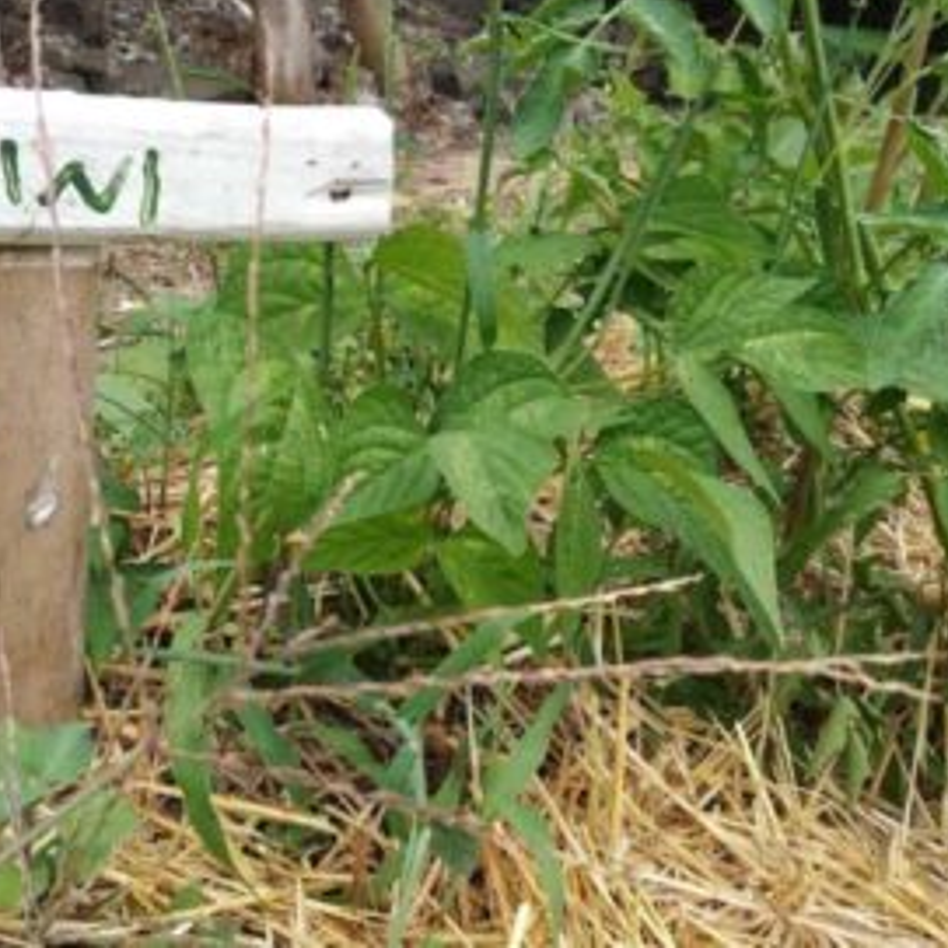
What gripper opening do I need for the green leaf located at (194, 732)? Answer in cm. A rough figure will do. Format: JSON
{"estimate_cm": 2}
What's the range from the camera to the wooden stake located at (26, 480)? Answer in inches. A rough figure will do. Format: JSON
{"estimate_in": 50}
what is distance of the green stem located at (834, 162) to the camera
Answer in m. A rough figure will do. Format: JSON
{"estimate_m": 1.31}
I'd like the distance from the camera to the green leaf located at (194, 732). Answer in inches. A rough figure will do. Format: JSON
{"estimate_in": 48}
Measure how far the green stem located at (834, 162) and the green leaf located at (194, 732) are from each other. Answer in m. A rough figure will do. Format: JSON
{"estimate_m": 0.38}
